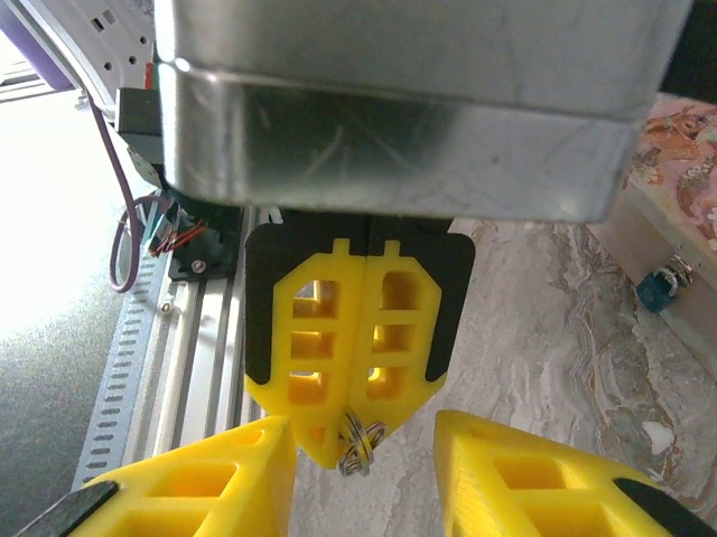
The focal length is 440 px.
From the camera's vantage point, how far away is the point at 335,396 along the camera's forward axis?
0.107 metres

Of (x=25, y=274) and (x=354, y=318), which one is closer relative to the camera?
(x=354, y=318)

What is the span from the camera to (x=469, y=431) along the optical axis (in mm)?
81

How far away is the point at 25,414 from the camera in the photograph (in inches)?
15.58

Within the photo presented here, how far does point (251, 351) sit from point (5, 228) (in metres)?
0.610

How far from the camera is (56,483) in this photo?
1.170 ft

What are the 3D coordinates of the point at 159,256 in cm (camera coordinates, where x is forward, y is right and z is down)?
(44.8, -20.6, -1.3)

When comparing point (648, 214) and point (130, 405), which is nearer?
point (648, 214)

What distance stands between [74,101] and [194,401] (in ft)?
1.825

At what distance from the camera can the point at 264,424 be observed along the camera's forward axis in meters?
0.085

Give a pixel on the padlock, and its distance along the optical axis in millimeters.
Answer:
[661,286], 315 millimeters

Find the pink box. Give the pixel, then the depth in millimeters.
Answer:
(677, 167), 315 millimeters

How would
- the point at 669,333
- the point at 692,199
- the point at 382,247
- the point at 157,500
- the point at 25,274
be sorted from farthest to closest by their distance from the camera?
the point at 25,274, the point at 669,333, the point at 692,199, the point at 382,247, the point at 157,500

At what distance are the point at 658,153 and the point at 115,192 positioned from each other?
56.8 centimetres

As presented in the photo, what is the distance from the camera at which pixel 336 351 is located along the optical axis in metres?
0.103

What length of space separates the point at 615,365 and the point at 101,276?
0.498m

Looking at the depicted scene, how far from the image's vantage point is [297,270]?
9.3cm

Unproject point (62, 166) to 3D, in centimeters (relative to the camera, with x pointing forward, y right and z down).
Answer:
(58.6, -40.3, -13.9)

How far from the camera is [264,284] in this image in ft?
0.305
